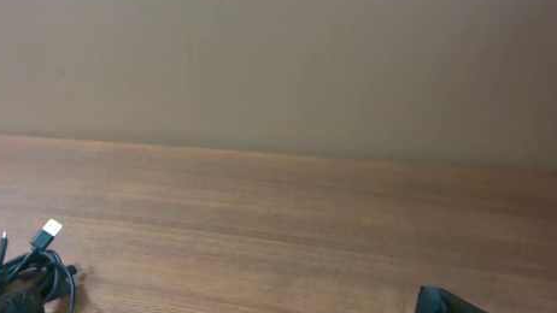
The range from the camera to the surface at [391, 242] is 0.430 metres.
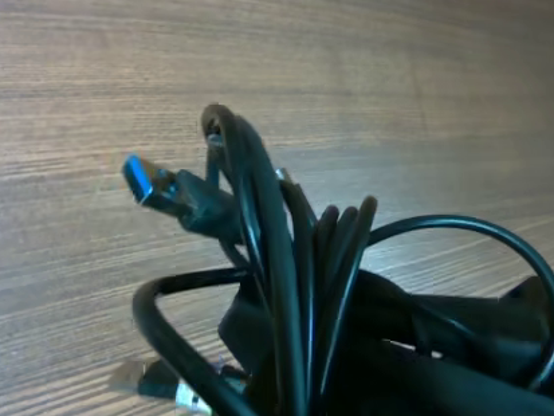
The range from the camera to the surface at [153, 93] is 0.327 metres.
